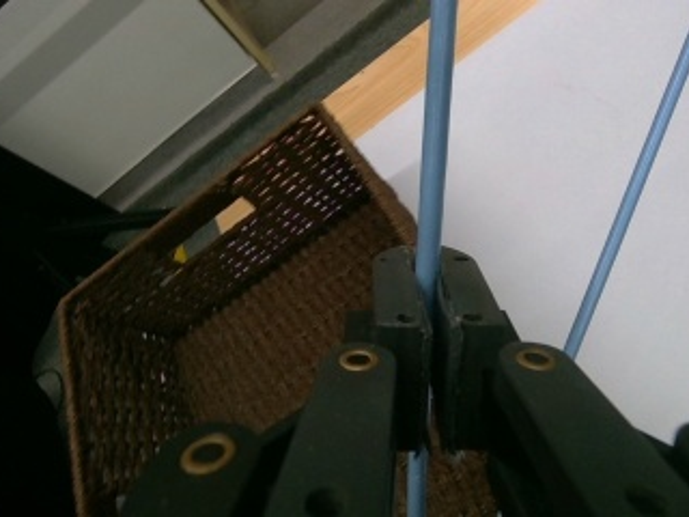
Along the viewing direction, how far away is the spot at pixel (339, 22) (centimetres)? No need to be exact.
Roughly 142 centimetres.
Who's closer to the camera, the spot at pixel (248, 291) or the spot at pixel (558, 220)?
The spot at pixel (558, 220) is nearer the lens.
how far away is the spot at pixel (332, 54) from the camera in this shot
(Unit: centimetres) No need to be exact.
Estimated at 140 centimetres.
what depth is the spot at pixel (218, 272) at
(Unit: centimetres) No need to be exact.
About 42 centimetres.
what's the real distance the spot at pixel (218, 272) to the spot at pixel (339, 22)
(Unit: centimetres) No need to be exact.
About 125 centimetres apart.
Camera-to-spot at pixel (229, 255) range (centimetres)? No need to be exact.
Looks like 41 centimetres.
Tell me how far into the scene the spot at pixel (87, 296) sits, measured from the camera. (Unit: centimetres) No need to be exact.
Looks like 37 centimetres.
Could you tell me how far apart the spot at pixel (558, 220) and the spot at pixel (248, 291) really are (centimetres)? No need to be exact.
The distance is about 27 centimetres.
